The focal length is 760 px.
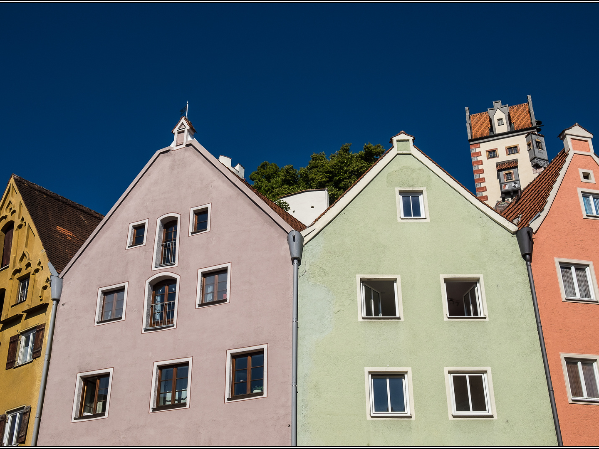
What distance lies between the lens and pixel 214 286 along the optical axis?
2788cm

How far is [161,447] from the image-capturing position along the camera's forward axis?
81.4 ft

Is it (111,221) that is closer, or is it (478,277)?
(478,277)

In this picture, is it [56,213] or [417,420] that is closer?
[417,420]

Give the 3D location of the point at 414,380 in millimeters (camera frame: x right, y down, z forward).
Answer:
(3636, 4921, 24097)

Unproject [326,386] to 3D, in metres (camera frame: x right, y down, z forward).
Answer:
(0.86, 5.13, 24.12)

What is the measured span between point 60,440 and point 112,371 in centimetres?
289

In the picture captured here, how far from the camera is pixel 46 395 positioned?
91.6ft

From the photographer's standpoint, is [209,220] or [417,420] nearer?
[417,420]

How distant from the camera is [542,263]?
26739mm

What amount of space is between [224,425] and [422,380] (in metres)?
6.48

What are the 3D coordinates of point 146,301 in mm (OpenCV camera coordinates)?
(-5740, 2889, 28505)

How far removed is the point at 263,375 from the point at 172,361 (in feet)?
11.9

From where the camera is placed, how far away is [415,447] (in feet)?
74.8

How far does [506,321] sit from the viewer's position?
25373mm

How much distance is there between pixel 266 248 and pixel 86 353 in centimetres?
780

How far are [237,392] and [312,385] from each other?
2.70m

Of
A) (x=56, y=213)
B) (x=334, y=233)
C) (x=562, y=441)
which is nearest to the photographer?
(x=562, y=441)

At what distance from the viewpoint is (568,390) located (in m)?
24.1

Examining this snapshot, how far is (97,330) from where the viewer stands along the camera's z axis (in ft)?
94.2

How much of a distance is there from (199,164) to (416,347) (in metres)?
12.3

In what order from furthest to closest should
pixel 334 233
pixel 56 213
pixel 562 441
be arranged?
pixel 56 213 > pixel 334 233 > pixel 562 441

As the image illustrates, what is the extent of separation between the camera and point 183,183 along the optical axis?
3139cm
